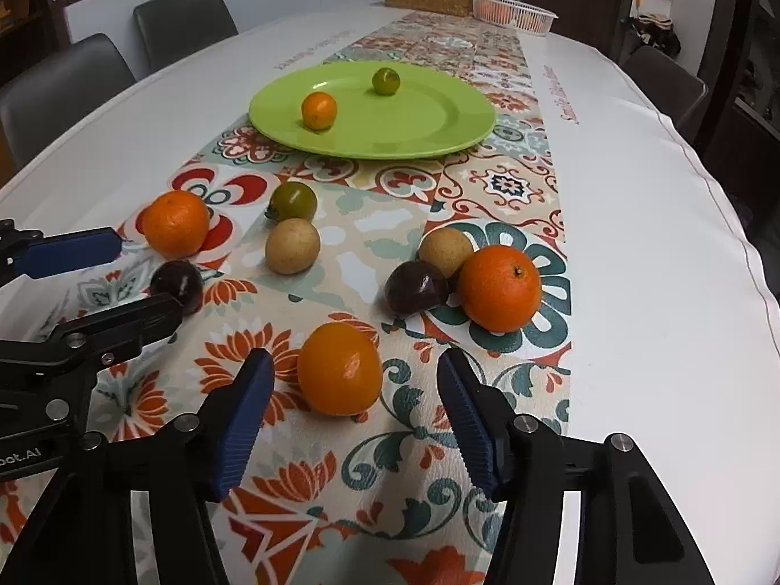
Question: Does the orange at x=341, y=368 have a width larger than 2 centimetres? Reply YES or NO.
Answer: YES

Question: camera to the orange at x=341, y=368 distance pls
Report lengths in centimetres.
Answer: It's about 12.0 centimetres away.

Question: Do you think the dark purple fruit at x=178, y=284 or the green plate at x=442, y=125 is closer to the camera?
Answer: That's the dark purple fruit.

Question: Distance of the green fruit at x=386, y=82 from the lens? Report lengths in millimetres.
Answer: About 312 millimetres from the camera.

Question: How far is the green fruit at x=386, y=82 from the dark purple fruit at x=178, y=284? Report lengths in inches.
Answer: That's roughly 10.7 inches.

